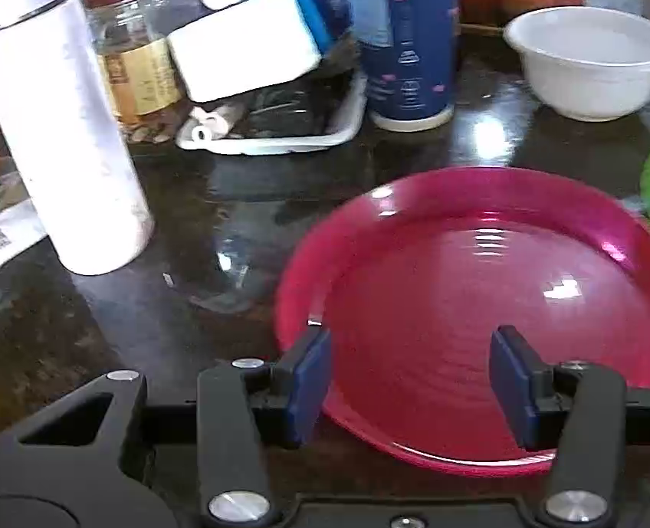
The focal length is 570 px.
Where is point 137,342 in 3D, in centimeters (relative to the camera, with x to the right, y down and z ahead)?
(-9.9, 4.2, 28.9)

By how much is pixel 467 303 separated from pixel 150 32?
0.961 ft

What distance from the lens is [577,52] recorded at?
409 mm

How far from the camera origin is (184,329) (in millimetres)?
293

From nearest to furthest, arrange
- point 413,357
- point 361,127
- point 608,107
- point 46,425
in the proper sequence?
1. point 46,425
2. point 413,357
3. point 608,107
4. point 361,127

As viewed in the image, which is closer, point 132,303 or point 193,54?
point 132,303

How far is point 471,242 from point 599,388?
225mm

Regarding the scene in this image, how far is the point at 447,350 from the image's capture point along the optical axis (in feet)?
0.843

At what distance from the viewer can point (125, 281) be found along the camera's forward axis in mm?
326

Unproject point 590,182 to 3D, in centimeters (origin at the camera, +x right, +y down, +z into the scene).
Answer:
(16.7, -5.0, 33.2)

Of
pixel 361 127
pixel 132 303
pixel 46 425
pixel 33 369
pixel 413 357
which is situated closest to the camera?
pixel 46 425

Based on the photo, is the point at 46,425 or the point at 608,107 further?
the point at 608,107

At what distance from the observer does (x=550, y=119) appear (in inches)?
15.52

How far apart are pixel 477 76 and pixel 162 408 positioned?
1.442ft

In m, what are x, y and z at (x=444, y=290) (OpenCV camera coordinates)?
(0.060, 0.014, 0.284)

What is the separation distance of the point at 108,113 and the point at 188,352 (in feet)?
0.467

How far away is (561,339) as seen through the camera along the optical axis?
0.249 meters

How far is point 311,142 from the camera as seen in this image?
1.220ft

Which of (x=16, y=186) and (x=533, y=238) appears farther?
(x=16, y=186)

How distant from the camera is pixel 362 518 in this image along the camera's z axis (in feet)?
0.203

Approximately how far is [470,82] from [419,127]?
9.1cm

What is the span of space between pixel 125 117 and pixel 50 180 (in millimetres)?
140

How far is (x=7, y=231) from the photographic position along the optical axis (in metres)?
0.351
